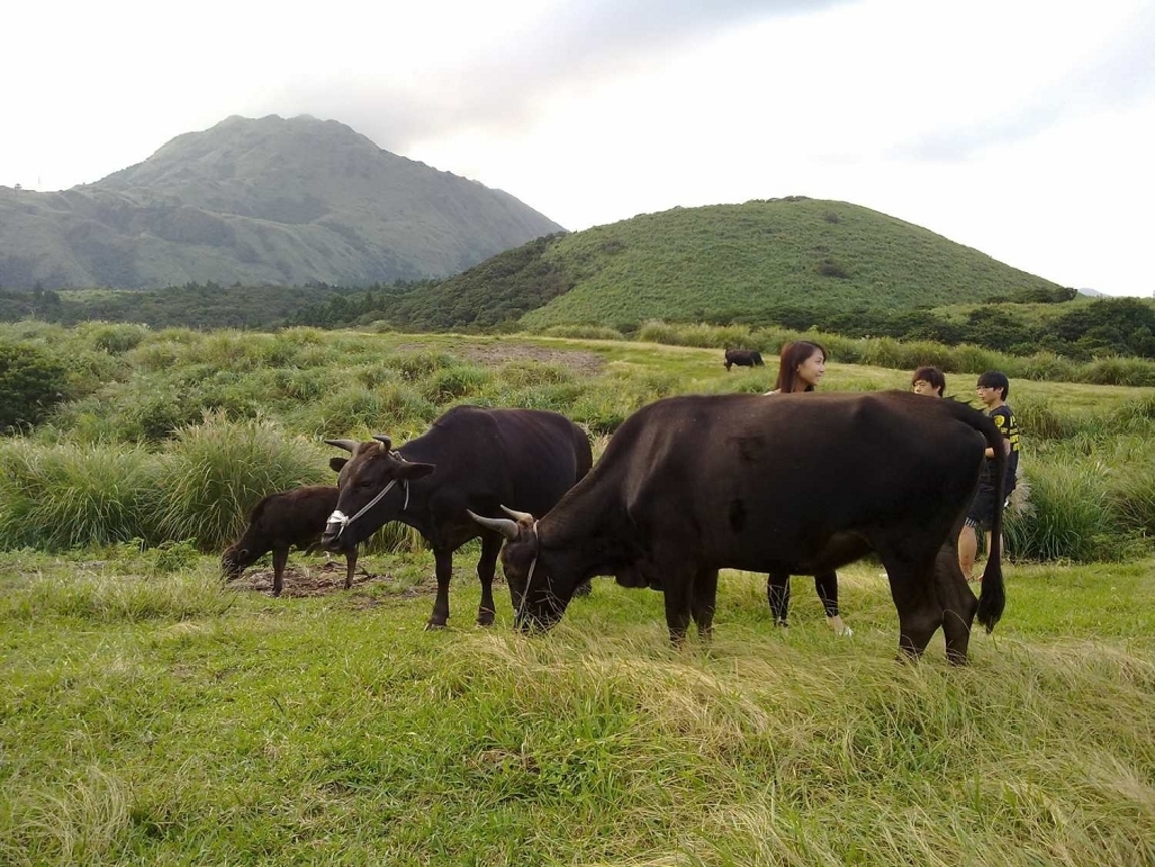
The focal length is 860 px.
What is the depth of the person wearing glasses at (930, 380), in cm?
748.4
